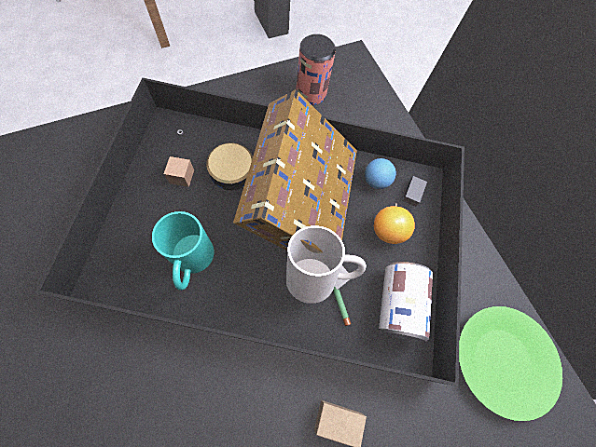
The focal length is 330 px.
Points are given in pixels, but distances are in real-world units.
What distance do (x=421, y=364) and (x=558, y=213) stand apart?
585mm

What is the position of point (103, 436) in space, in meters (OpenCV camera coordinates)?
(-0.276, 0.302, 0.470)

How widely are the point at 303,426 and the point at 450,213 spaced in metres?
0.42

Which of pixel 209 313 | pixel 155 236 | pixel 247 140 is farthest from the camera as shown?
pixel 247 140

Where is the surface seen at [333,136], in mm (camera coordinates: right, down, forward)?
(60, -149, 565)

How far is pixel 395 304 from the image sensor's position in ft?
1.64

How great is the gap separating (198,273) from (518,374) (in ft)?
1.80

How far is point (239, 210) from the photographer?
471 millimetres

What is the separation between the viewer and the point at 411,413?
50.8 centimetres

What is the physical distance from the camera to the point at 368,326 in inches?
21.51

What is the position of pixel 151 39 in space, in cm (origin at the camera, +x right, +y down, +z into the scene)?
(-70.2, -88.3, 158.8)

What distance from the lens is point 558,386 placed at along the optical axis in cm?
51.7

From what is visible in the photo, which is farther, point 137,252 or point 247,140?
point 247,140

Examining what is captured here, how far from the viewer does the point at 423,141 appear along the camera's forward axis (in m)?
0.60

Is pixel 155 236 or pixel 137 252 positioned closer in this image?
pixel 155 236

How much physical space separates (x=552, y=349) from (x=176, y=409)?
0.60 meters

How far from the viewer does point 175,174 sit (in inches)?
22.84

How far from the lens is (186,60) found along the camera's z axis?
155.6 cm

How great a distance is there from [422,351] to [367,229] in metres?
0.22

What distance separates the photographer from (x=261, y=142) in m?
0.51

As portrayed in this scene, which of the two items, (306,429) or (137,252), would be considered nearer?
(306,429)

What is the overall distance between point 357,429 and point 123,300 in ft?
1.33

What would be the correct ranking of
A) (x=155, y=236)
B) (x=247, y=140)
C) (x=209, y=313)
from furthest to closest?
(x=247, y=140) → (x=209, y=313) → (x=155, y=236)
